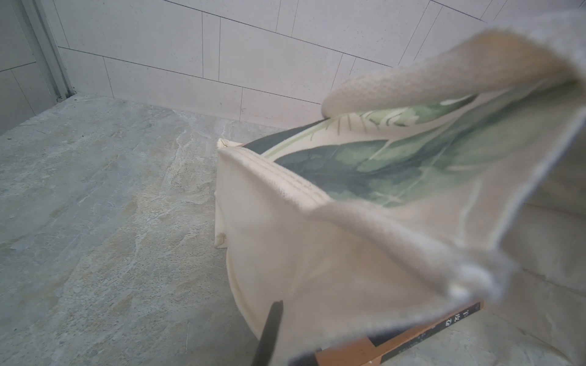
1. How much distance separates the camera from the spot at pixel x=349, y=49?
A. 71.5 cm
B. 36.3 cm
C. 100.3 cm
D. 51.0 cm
D.
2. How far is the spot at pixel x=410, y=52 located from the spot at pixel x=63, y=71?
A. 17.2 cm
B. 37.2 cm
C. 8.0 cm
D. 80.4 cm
D.
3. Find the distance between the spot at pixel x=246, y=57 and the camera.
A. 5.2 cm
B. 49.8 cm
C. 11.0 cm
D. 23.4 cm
B.
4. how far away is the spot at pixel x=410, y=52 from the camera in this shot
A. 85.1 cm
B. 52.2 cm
B.
